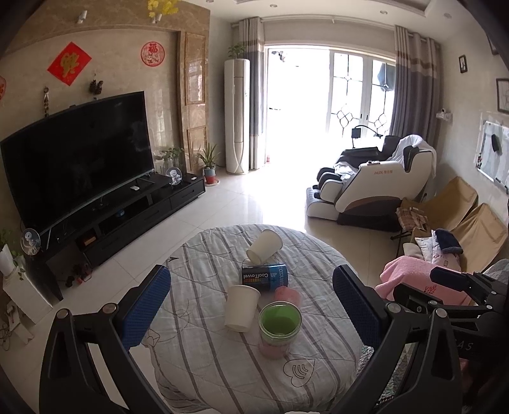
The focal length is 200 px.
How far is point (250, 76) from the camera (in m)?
2.365
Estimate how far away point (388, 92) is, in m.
1.809
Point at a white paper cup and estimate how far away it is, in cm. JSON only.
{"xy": [265, 245], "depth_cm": 51.8}
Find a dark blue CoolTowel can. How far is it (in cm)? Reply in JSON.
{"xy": [265, 276], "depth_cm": 42.5}
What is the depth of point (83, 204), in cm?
121.4
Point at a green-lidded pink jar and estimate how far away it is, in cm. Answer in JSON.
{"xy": [279, 327], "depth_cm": 30.3}
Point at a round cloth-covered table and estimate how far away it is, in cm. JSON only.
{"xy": [203, 337], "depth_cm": 33.7}
